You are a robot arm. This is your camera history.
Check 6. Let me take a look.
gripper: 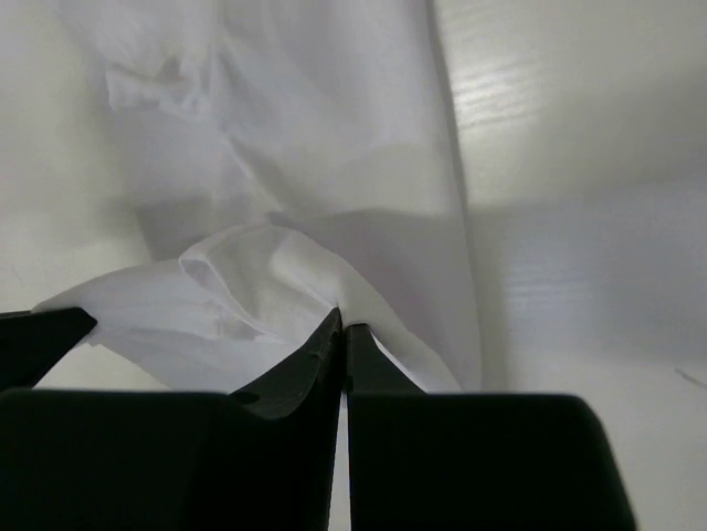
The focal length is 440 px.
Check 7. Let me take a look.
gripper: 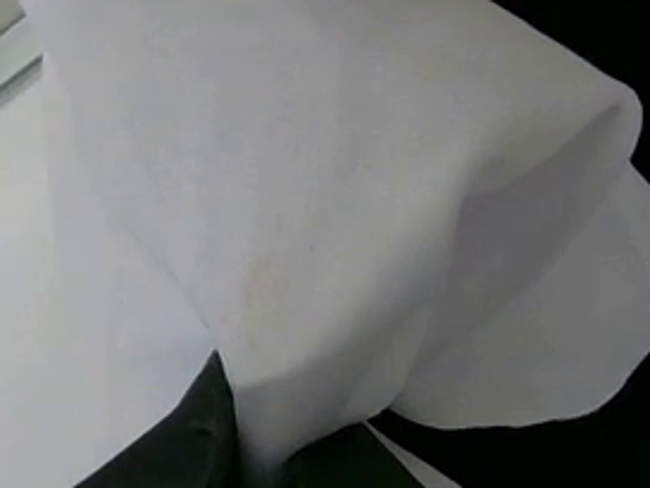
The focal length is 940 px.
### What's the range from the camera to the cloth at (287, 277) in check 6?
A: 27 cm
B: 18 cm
B: 18 cm

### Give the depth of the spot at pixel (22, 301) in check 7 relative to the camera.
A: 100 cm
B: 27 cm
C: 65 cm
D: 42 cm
D: 42 cm

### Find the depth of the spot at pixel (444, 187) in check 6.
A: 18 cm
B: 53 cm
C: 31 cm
A: 18 cm

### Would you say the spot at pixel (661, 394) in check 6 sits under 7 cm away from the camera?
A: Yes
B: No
B: No

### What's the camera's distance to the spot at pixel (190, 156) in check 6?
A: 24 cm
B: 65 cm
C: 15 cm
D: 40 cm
A: 24 cm

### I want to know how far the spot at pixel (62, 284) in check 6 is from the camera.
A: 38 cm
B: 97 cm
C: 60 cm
A: 38 cm

